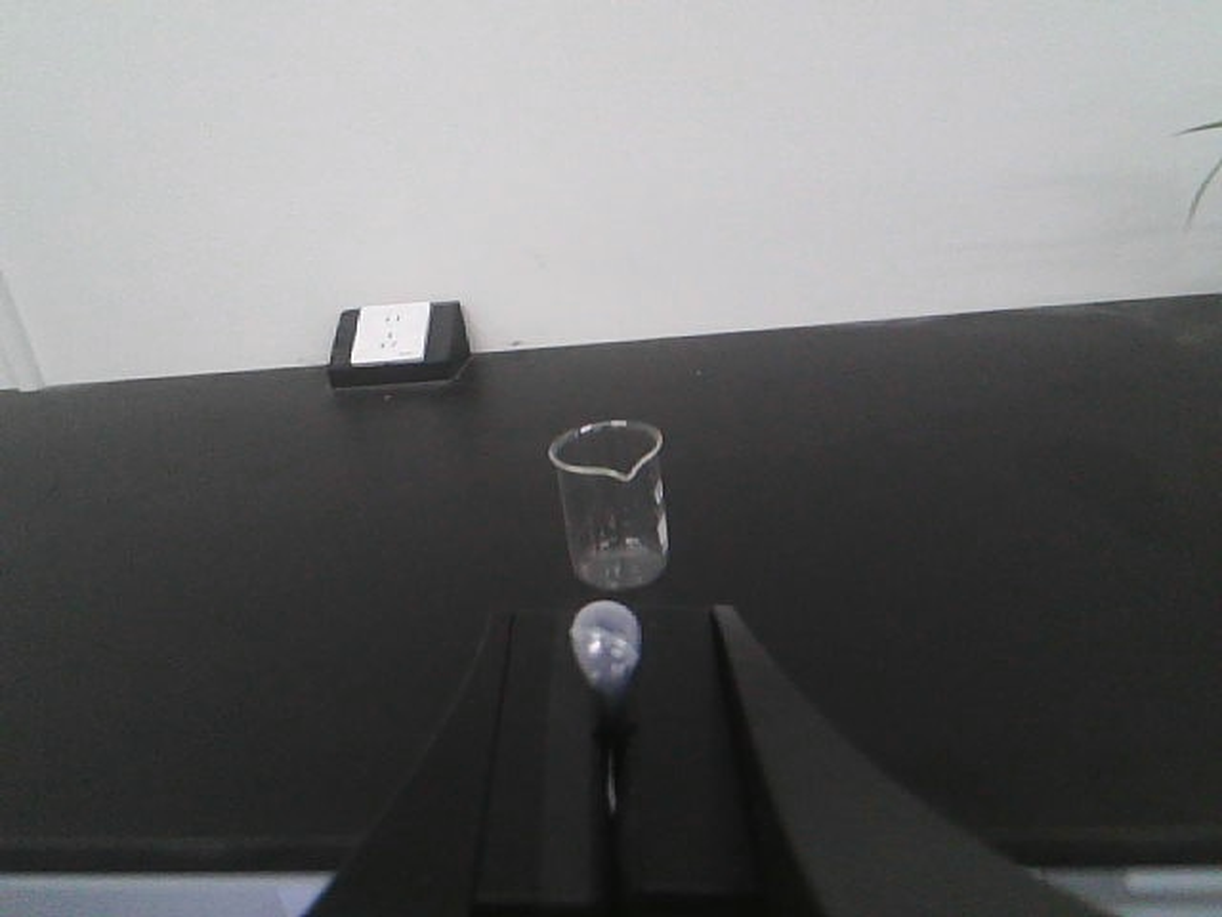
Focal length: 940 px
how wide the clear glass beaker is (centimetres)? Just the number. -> 6.5
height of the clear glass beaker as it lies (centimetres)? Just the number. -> 10.0
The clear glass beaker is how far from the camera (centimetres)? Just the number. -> 58.0
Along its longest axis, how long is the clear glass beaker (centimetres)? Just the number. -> 11.4
